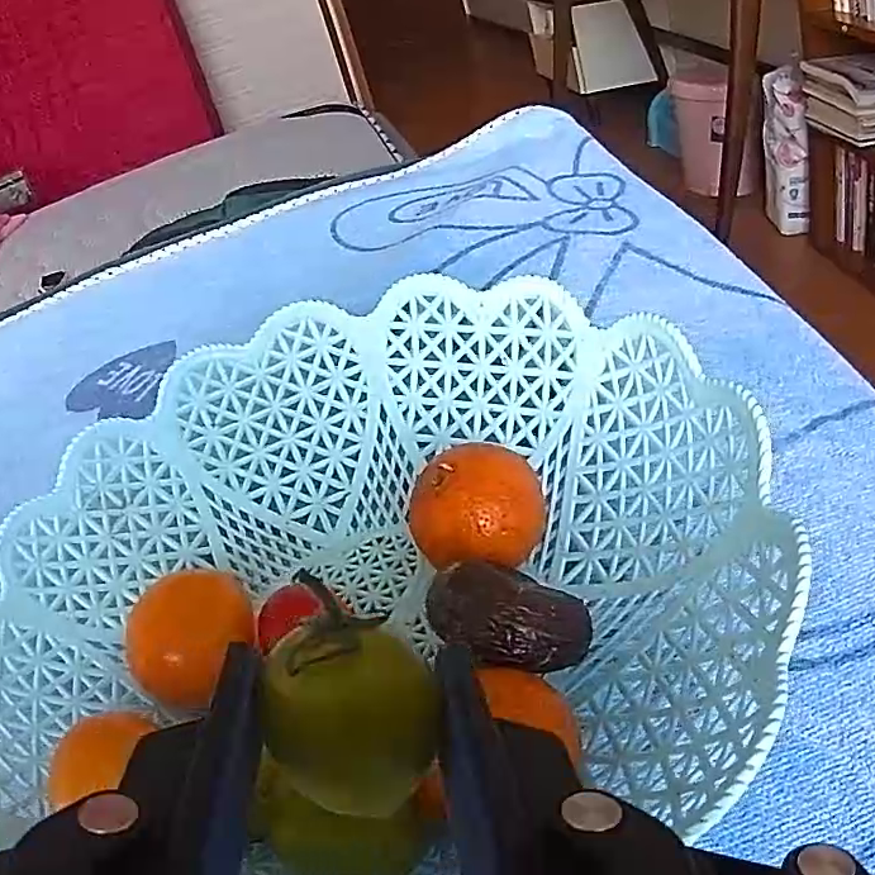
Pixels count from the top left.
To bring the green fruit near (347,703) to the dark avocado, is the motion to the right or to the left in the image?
Right
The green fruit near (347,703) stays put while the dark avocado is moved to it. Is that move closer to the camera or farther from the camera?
Closer
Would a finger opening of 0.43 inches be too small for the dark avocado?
Yes
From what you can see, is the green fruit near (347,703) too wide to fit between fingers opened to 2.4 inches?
No
